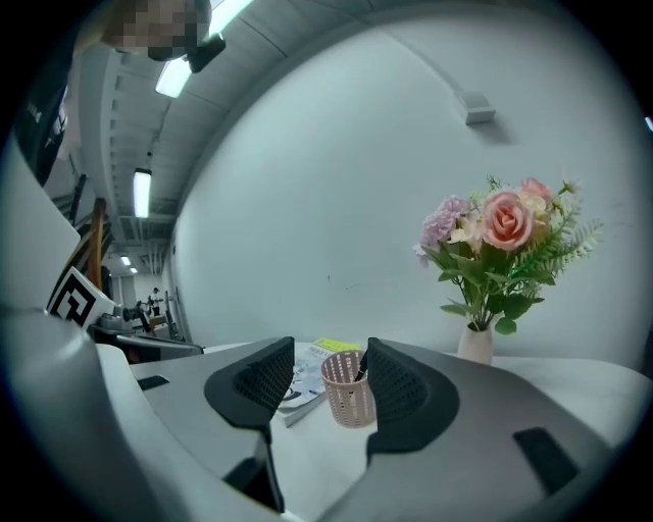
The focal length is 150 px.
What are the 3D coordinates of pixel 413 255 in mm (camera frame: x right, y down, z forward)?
(205, -14, 347)

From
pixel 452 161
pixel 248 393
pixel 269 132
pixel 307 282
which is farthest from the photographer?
pixel 269 132

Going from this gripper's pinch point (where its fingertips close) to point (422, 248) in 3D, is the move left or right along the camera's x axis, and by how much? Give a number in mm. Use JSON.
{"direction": "right", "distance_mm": 147}

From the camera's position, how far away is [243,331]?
2.559 ft

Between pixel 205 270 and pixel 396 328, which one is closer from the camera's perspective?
pixel 396 328

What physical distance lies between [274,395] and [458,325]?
1.358 feet

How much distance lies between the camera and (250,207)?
689mm

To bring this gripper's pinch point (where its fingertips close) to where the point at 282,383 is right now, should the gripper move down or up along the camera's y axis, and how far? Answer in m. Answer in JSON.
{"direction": "down", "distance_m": 0.019}

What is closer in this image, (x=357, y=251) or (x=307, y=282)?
(x=357, y=251)

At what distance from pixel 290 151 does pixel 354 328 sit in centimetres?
70.3

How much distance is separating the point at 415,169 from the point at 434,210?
0.384 feet

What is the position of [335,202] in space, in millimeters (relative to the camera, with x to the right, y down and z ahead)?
(19, -179, 453)

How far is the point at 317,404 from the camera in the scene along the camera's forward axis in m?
0.220

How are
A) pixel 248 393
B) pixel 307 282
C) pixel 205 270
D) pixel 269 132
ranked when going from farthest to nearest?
1. pixel 205 270
2. pixel 269 132
3. pixel 307 282
4. pixel 248 393

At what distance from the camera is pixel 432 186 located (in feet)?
1.026

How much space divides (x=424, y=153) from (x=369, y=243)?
0.283 metres

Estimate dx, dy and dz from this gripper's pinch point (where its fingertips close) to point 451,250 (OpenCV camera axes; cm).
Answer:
(17.0, -6.7, 6.7)

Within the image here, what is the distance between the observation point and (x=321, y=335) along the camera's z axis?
49.4 cm

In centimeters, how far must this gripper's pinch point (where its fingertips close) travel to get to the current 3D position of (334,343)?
37.9

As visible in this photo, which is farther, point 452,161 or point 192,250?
point 192,250

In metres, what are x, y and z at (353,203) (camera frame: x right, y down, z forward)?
(0.070, -0.165, 0.423)

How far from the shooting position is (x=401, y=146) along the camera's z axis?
340 mm

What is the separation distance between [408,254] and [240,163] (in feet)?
3.328

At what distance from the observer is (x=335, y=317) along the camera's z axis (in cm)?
46.7

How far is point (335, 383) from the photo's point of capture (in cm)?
17.7

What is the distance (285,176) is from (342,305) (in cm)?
53.0

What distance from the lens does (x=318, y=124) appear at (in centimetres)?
47.3
